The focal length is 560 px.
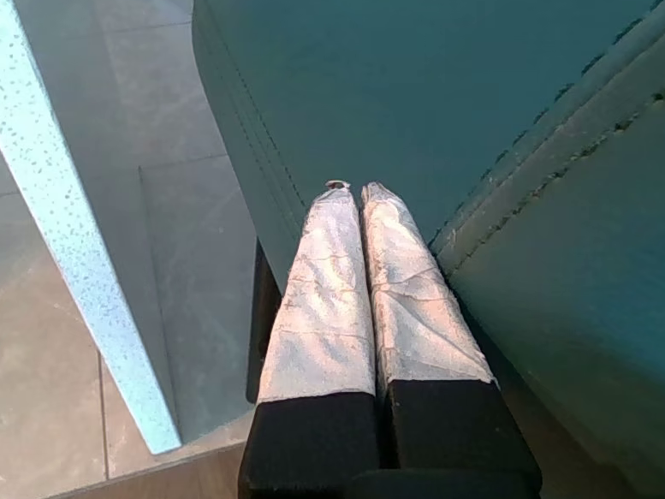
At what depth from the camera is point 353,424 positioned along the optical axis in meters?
0.076

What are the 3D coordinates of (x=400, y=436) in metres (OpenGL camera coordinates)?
(0.009, -0.025, -0.075)

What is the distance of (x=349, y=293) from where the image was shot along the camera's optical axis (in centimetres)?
9.8

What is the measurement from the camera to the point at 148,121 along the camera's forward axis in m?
1.256

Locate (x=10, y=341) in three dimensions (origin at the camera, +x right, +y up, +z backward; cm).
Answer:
(-50.7, -14.5, -85.5)

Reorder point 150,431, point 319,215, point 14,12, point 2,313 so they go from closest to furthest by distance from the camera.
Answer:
point 319,215
point 14,12
point 150,431
point 2,313

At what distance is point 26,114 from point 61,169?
4.8 cm

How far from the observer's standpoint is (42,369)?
2.714 ft

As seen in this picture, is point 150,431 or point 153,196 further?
point 153,196

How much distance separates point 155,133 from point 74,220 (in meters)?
0.867

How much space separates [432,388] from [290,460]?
0.023 metres

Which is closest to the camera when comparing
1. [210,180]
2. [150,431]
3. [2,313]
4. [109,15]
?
[150,431]

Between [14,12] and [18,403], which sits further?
[18,403]

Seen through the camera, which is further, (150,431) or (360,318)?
(150,431)

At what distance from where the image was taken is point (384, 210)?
116 mm

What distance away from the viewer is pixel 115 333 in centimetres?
53.4

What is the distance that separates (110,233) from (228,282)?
0.480m

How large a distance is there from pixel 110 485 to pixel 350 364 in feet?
2.498

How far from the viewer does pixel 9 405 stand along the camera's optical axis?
0.785 m

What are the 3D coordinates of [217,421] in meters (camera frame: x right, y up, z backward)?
(-0.164, -0.246, -0.794)

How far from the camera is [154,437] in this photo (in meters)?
0.720

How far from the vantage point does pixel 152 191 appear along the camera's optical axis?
3.607ft
